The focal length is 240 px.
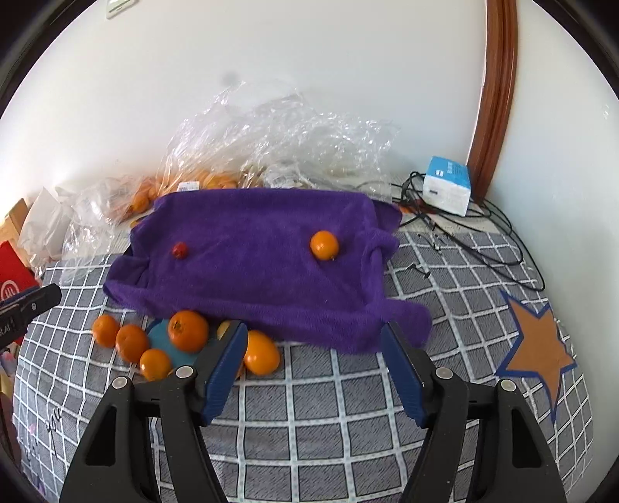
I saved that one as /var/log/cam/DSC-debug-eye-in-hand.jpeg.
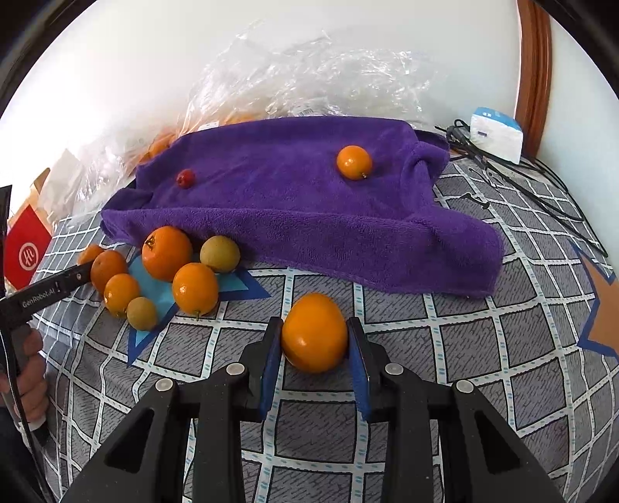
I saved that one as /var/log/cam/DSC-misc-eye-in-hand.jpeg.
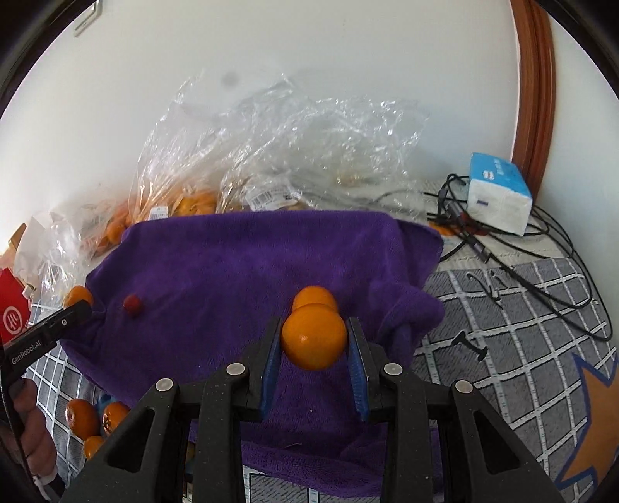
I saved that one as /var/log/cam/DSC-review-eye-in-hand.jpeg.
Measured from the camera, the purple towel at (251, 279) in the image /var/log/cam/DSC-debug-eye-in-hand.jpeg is 262 millimeters away.
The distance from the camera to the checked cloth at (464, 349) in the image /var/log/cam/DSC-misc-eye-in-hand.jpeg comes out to 105 millimeters.
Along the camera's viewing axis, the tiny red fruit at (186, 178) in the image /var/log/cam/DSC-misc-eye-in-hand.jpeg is 229 millimeters out.
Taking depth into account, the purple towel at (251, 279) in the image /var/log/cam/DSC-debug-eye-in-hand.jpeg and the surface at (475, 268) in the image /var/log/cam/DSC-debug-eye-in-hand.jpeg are 295 millimeters apart.
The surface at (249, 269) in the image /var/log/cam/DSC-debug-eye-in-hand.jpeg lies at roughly 270 millimeters from the camera.
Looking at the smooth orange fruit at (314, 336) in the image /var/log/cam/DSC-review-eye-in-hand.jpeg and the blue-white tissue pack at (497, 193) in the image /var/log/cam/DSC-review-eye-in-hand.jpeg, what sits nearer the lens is the smooth orange fruit.
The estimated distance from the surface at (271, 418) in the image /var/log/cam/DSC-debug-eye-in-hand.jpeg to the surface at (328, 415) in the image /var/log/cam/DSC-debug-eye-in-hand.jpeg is 47 millimeters.
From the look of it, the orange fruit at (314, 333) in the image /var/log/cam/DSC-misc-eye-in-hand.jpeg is 97 millimeters from the camera.
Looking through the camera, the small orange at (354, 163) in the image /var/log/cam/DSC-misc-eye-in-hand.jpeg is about 192 millimeters away.
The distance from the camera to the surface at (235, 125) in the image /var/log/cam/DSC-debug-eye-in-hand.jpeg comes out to 362 millimeters.
